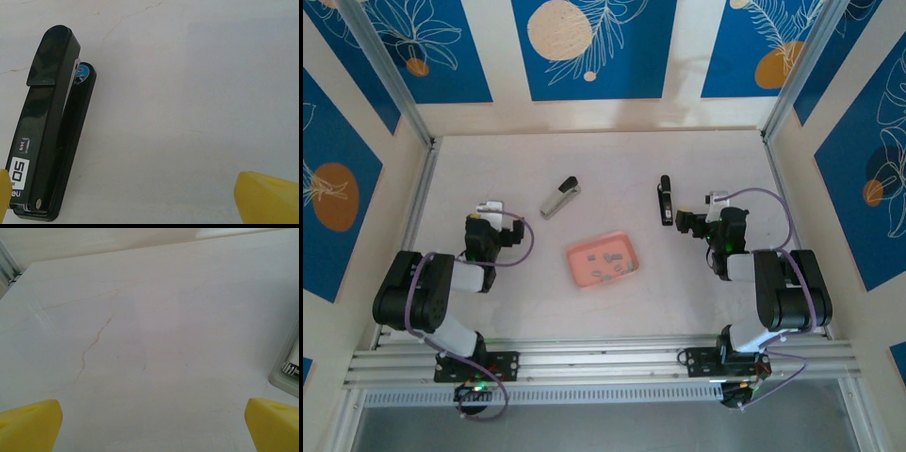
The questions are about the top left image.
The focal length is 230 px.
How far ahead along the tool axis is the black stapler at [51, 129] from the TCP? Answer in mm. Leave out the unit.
65
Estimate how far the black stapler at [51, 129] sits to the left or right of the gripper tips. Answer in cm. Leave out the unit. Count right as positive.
-5.0
